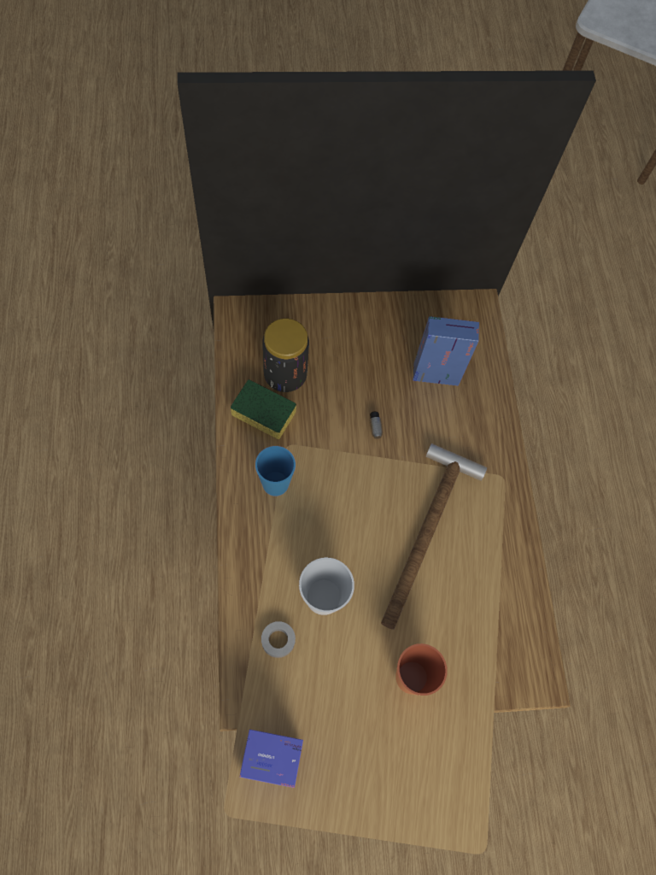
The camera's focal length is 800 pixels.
Q1. how far away is the box at pixel 272,758 from the camera in this shot
Measure in m.
A1. Close to 1.14 metres.

Q2. Can you tell if the cup at pixel 326,585 is more than 3.4 metres away from the camera? Answer yes or no.
A2. no

Q3. Which is closer: the spot at 108,544, the spot at 326,563?
A3. Pretty sure it's the spot at 326,563.

Q4. distance from the cup at pixel 326,585 to the box at pixel 272,758 (m)?
A4. ~0.31 metres

Q5. For my depth test, please say which of the spot at 272,341 and the spot at 117,575 is the farther object.
A5. It's the spot at 117,575.

